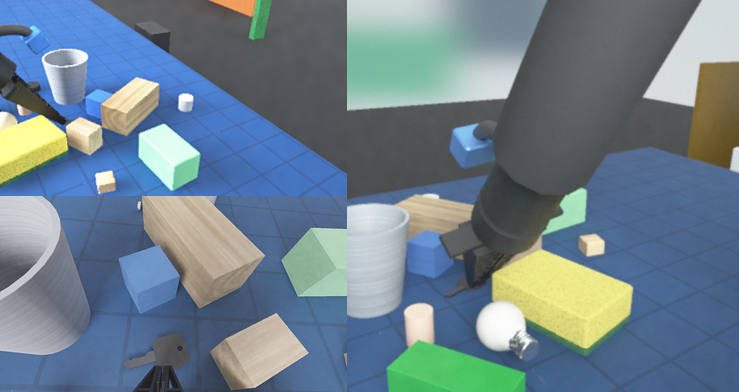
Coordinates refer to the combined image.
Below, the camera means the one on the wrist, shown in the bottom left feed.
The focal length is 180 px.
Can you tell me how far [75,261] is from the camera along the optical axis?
17.0cm

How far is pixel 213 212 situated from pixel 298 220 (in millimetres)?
154

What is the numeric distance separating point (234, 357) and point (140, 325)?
0.07 meters

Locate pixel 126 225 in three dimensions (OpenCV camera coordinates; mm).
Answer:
(-52, -77, 201)

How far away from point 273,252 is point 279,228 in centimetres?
4.4

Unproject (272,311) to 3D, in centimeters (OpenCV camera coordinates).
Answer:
(8.9, 1.6, 16.2)

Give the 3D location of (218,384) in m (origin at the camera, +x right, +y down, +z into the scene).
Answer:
(0.032, 0.064, 0.128)

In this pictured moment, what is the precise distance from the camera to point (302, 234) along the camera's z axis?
0.723ft

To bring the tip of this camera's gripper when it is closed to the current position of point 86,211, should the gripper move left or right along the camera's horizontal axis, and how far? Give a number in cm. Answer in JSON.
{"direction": "left", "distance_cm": 9.2}

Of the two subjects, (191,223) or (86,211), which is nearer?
(191,223)

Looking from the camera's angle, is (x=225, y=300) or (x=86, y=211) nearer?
(x=225, y=300)

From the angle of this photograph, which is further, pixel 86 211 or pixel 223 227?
pixel 86 211

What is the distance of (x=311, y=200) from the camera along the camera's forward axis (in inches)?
10.33

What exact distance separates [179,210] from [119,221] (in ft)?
0.28

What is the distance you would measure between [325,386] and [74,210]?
287 millimetres

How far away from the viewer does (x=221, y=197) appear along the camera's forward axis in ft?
0.81

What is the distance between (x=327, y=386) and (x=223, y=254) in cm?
12.5

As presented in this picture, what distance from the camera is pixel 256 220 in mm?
226

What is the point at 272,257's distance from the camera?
0.644ft

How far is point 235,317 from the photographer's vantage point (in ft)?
0.51

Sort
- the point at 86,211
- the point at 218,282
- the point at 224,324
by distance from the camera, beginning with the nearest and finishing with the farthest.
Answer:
the point at 218,282
the point at 224,324
the point at 86,211

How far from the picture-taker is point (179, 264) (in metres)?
0.15

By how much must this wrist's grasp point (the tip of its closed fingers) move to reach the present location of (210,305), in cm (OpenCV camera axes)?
(3.9, -4.1, 4.0)

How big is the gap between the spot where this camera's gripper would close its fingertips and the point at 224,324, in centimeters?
6.4

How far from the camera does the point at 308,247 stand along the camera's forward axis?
16.0 centimetres

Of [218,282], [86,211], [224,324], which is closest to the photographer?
[218,282]
